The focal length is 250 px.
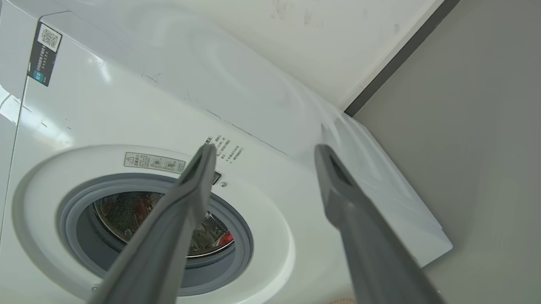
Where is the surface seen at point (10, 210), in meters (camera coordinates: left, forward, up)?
(0.414, 0.377, -0.095)

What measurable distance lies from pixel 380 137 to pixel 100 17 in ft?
2.620

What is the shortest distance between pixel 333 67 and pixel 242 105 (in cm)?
63.5

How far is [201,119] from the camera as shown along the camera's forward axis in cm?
29.9

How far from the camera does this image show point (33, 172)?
347mm

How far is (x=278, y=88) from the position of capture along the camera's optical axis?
0.584 meters

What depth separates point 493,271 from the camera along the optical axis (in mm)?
443

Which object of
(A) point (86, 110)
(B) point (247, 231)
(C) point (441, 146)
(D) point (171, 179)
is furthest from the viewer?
(C) point (441, 146)

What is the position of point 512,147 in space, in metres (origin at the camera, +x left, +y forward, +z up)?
(-0.479, 0.497, 0.009)

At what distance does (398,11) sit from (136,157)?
881 mm

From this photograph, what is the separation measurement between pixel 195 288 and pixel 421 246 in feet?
1.530

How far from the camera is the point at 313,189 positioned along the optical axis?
0.376 metres

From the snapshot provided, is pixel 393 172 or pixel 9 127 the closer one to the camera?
pixel 9 127

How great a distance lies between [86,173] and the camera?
0.362 m

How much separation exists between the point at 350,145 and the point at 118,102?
1.555ft

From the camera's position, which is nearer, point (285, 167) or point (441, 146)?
point (285, 167)

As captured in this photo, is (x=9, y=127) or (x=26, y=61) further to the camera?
(x=9, y=127)

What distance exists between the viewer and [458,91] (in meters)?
0.656

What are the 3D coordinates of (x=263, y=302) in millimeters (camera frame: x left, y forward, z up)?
(15, 557, -325)

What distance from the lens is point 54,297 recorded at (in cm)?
52.0

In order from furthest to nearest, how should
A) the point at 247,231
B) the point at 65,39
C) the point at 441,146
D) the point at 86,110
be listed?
the point at 441,146
the point at 247,231
the point at 86,110
the point at 65,39

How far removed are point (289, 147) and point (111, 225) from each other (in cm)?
47.3

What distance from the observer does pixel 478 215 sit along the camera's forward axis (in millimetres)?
501
